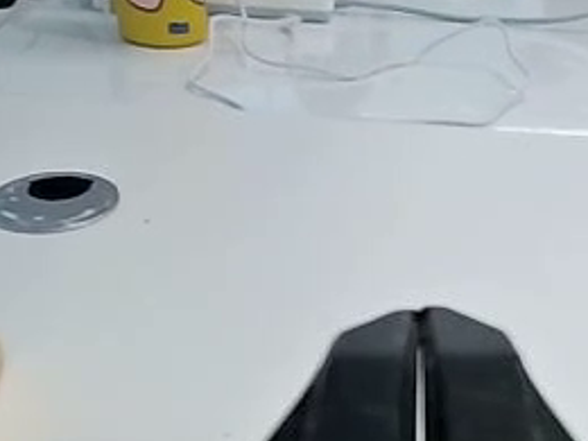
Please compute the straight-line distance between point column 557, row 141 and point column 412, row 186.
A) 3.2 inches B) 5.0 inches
B)
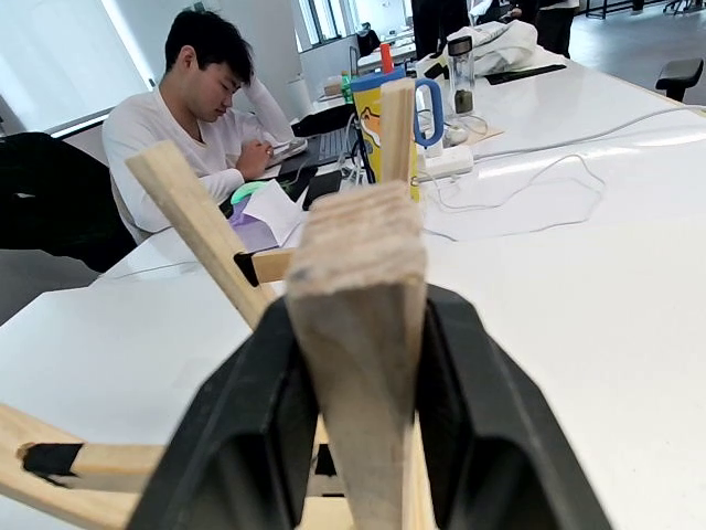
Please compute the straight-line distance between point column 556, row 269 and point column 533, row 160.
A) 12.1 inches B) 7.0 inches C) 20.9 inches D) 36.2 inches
A)
